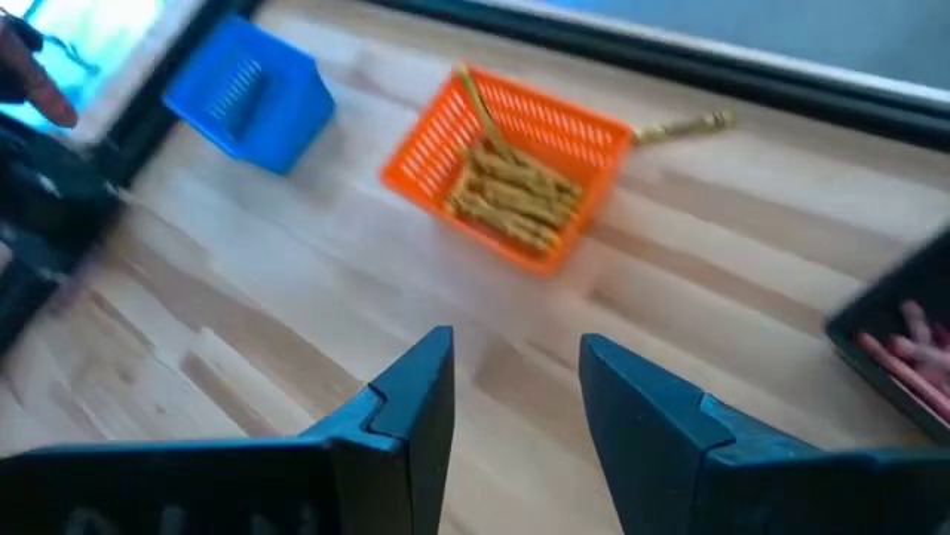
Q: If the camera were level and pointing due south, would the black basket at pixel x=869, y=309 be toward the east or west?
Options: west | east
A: west
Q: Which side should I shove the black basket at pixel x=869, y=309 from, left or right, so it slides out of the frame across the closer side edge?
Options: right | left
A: left
